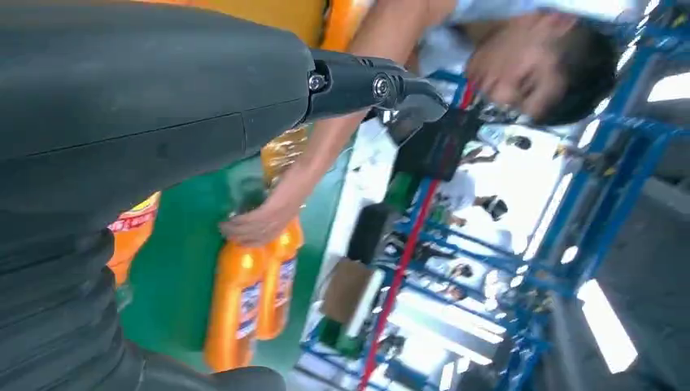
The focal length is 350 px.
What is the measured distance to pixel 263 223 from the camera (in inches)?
18.31

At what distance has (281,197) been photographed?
18.29 inches

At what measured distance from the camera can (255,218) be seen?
0.461 metres

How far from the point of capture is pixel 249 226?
1.521 feet

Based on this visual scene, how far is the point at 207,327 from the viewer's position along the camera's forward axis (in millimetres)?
567

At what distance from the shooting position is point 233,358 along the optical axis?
0.541 meters

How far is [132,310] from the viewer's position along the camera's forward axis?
16.20 inches
